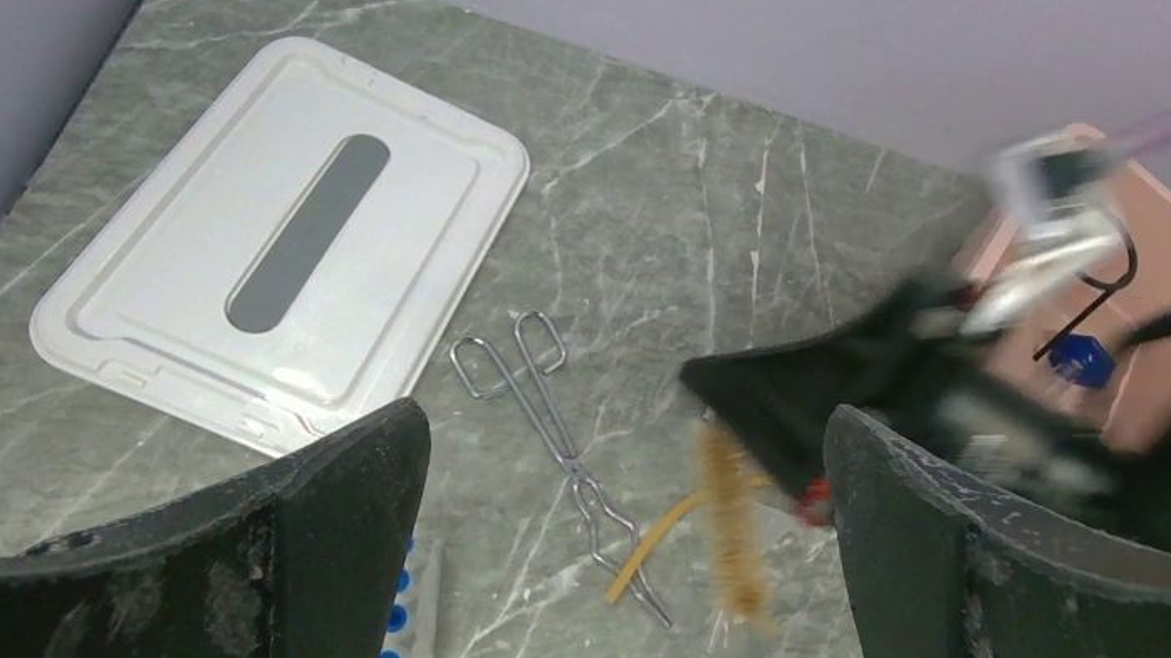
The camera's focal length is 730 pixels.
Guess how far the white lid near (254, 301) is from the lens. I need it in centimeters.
46.3cm
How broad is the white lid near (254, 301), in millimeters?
215mm
